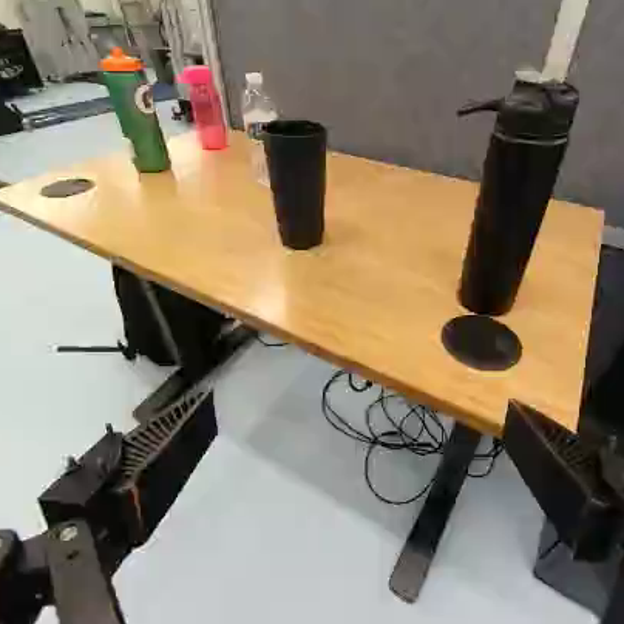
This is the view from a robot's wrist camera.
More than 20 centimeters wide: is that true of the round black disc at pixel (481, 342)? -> no
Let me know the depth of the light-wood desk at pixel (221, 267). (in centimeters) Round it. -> 54 centimeters
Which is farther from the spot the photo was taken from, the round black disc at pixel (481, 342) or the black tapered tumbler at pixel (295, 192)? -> the black tapered tumbler
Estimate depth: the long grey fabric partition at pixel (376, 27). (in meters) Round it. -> 0.76 meters
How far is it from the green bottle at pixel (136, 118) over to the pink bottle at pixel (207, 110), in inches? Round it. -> 8 inches
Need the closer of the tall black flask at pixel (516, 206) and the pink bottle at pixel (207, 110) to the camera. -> the tall black flask
